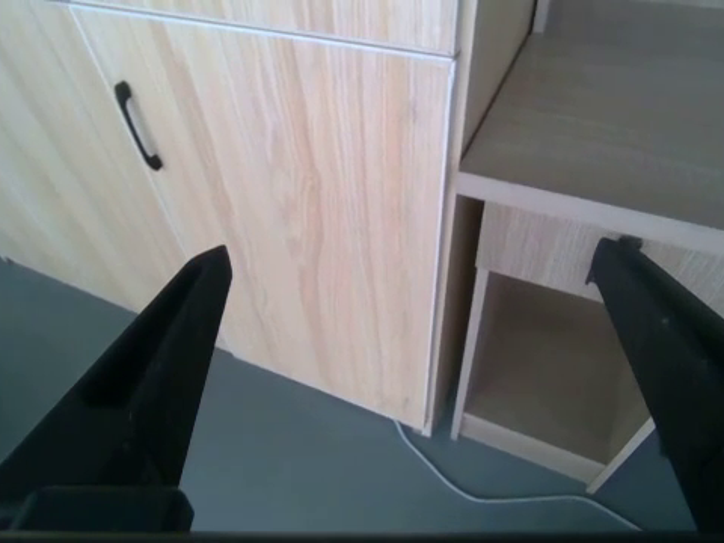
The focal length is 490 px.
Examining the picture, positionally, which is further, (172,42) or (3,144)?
(3,144)

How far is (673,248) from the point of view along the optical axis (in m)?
0.445

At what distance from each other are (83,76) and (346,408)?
2.473ft

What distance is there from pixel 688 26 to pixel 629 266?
70.2 centimetres

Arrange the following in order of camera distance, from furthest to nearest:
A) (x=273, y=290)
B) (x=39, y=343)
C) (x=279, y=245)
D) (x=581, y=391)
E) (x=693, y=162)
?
(x=39, y=343) > (x=581, y=391) > (x=273, y=290) > (x=279, y=245) > (x=693, y=162)

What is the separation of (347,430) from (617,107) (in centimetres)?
76.2

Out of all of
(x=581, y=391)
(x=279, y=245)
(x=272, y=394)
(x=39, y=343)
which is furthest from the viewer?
(x=39, y=343)

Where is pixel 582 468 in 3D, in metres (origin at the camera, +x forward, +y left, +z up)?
(0.871, -0.397, -0.353)

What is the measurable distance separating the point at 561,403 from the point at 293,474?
0.531 m

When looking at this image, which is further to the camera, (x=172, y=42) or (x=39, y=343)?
(x=39, y=343)

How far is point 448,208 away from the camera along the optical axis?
513 mm

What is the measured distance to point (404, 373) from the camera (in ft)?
2.587

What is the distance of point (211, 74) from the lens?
19.90 inches

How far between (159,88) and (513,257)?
1.412 ft

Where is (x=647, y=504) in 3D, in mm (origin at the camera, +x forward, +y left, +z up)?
(889, -525, -428)

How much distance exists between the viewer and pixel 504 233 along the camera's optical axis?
0.513 metres

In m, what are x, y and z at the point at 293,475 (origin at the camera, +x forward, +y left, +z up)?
(0.968, 0.133, -0.405)

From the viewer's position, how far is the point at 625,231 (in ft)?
1.438

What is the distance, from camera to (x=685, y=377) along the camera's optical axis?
9.2cm

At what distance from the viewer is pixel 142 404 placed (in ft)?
0.275

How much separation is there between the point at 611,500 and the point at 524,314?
37.5 cm

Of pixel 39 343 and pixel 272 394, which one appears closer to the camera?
pixel 272 394

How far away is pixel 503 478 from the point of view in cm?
93.4
